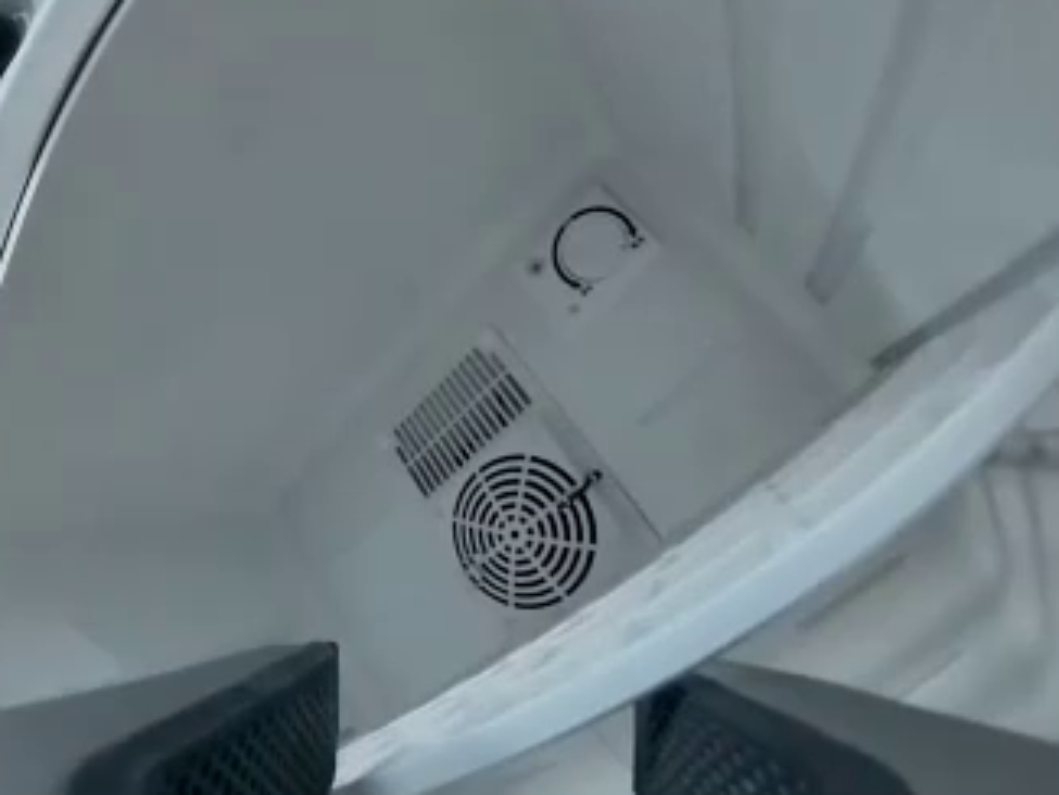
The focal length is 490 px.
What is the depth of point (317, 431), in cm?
31.6
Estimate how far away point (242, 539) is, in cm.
31.7
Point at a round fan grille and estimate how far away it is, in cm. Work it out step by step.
Location: (526, 532)
Endpoints: (524, 454), (524, 610)
Size in pixels = 610 − 454 = 156 px
Actual size ≈ 8.3 cm
Distance from the camera = focal length × actual size / size in pixels = 490 × 8.3 / 156 = 26.1 cm
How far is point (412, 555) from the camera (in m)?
0.29
